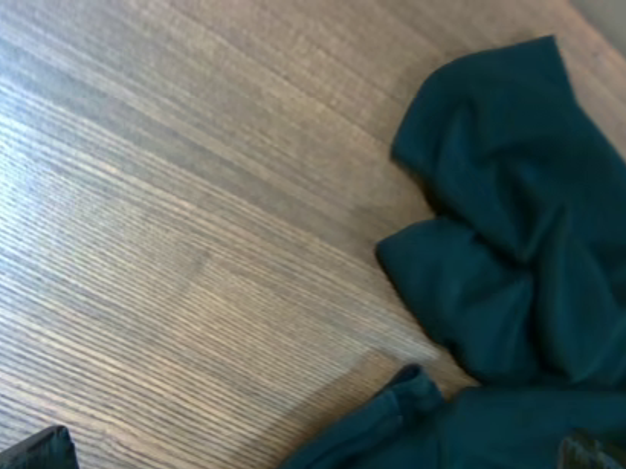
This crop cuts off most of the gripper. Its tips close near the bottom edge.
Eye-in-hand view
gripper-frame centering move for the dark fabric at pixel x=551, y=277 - right: 132 mm, down: 52 mm
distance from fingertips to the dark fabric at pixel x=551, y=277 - 230 mm
